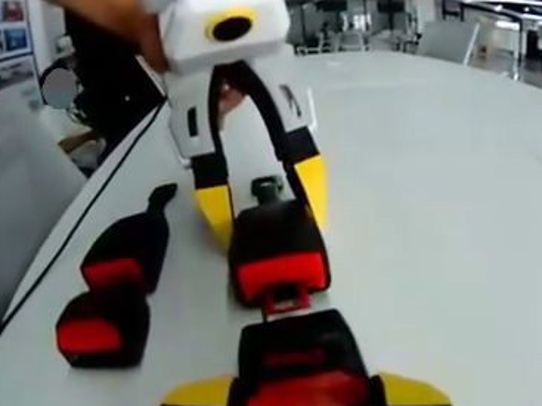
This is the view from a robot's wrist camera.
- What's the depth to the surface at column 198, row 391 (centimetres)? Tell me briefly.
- The camera is separated from the surface at column 198, row 391 by 8.6 cm.
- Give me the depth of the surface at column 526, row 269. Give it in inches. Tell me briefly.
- The depth of the surface at column 526, row 269 is 5.8 in.
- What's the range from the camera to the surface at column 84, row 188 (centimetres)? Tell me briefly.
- The estimated depth of the surface at column 84, row 188 from the camera is 38.5 cm.
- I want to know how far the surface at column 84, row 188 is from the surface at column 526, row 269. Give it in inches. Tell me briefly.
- The surface at column 84, row 188 and the surface at column 526, row 269 are 19.5 in apart.
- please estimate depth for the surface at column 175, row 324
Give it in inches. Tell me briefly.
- Along the camera's viewing axis, the surface at column 175, row 324 is 6.4 in out.
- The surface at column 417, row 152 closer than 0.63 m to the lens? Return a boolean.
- True
